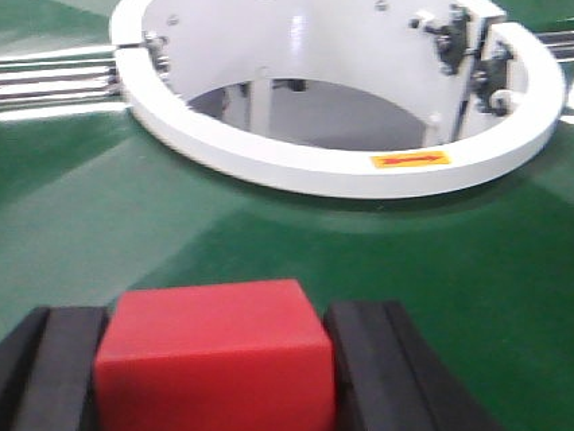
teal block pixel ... Not in this picture.
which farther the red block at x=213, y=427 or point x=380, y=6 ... point x=380, y=6
